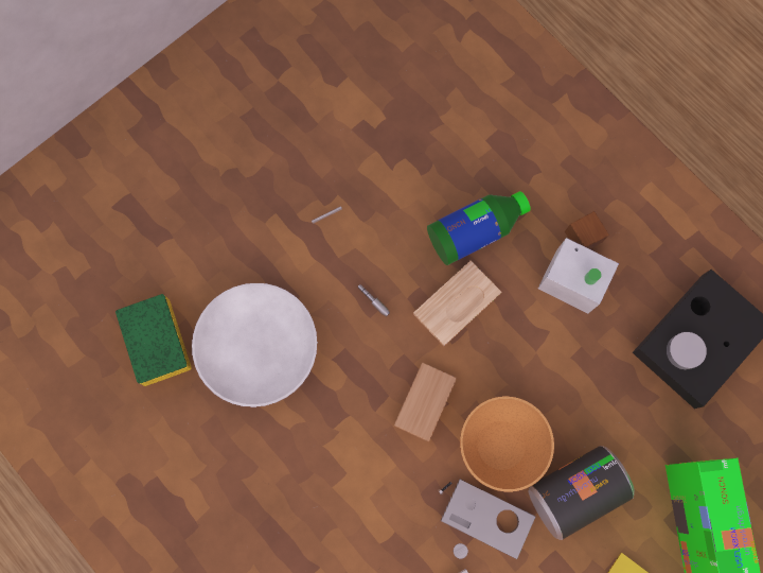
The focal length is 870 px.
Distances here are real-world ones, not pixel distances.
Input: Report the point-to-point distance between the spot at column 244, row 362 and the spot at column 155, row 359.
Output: 114 millimeters
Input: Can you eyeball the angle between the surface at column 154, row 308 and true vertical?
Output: 90°
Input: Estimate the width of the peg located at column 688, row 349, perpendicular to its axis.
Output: 46 millimeters
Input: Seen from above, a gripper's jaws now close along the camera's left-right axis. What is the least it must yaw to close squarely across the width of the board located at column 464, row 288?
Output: 45°
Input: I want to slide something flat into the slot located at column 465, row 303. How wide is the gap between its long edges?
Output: 28 millimeters
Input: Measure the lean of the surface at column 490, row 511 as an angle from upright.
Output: 90°
